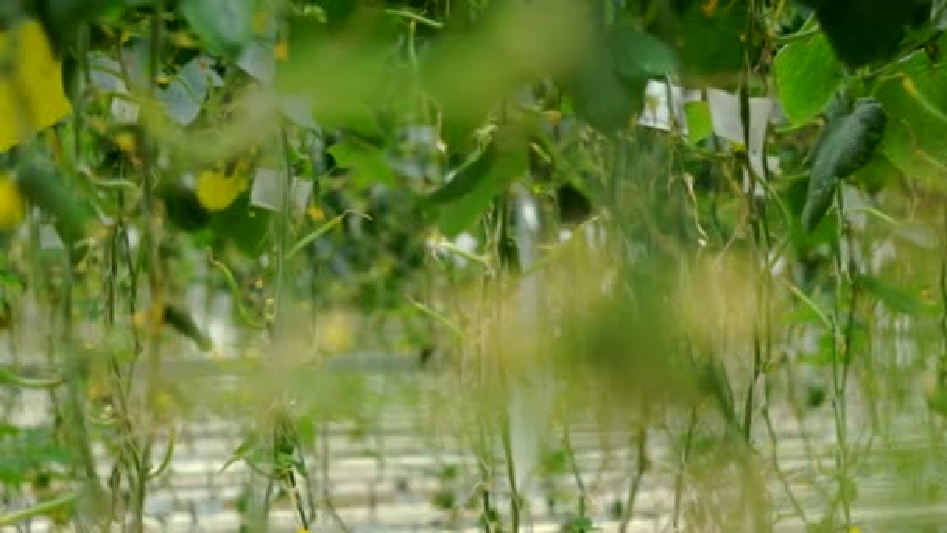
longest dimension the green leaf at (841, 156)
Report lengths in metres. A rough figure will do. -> 0.2
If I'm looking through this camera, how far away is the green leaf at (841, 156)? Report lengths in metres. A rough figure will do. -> 2.8
